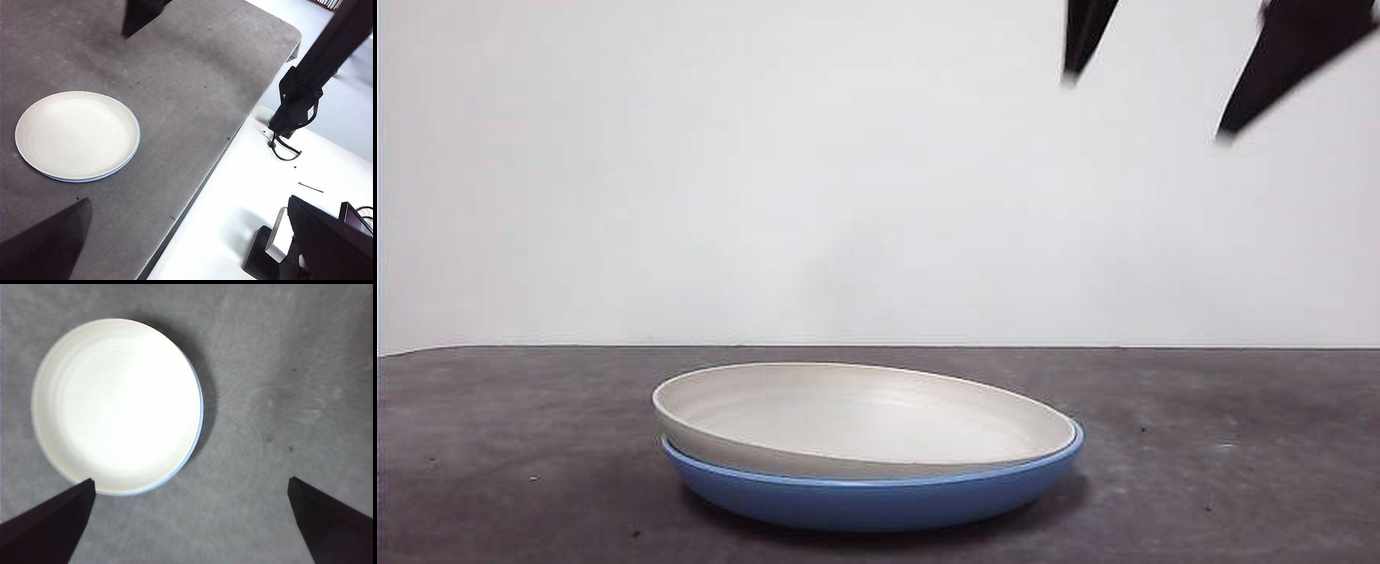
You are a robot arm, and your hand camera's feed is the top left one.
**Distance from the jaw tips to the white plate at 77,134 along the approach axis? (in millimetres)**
I'd say 370 mm.

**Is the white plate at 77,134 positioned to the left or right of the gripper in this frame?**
left

